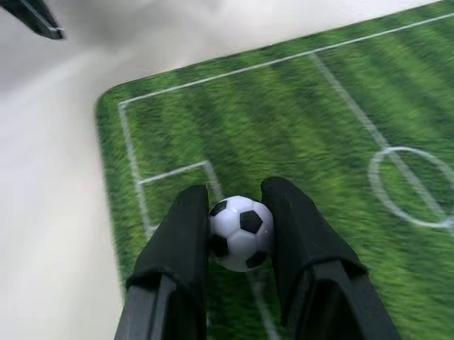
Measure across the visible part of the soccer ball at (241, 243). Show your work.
Actual size ≈ 2.2 cm
Edges: (241, 196), (241, 271)
Size in the image = 271 − 196 = 75 px
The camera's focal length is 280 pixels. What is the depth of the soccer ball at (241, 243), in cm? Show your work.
Distance from the camera = focal length × actual size ÷ size in the image = 280 × 2.2 ÷ 75 = 8.2 cm
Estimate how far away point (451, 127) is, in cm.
12.7
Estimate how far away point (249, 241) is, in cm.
7.8
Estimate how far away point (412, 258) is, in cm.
10.0
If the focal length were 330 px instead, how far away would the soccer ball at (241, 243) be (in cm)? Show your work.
Distance from the camera = focal length × actual size ÷ size in the image = 330 × 2.2 ÷ 75 = 9.7 cm
